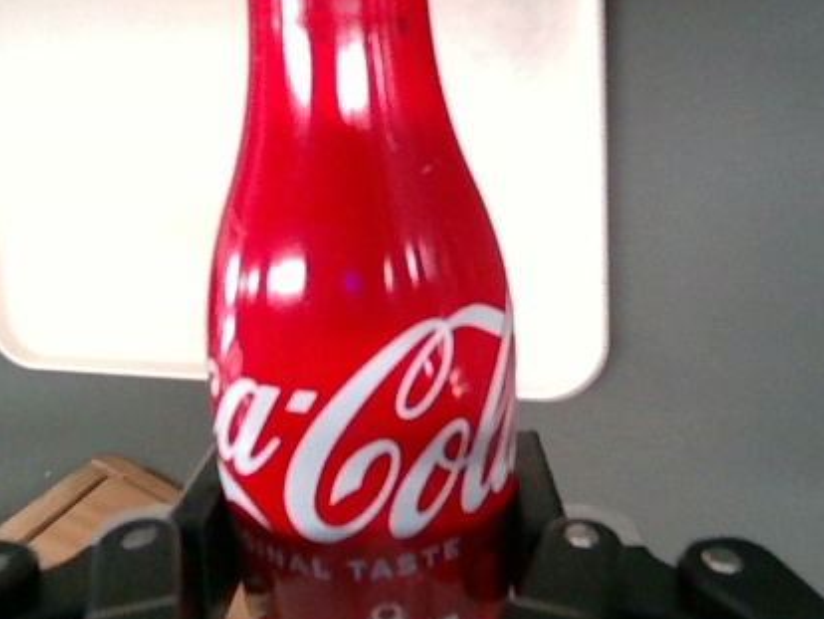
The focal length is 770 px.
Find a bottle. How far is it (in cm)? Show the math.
Position in the image: (359, 313)
Endpoints: (217, 236), (494, 236)
Apparent size = 494 - 217 = 277 px
True size ≈ 3.9 cm
Distance from the camera = focal length · true size / apparent size = 770 · 3.9 / 277 = 10.8 cm
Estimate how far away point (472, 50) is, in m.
0.38
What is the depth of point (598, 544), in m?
0.10
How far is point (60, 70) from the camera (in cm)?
43.3
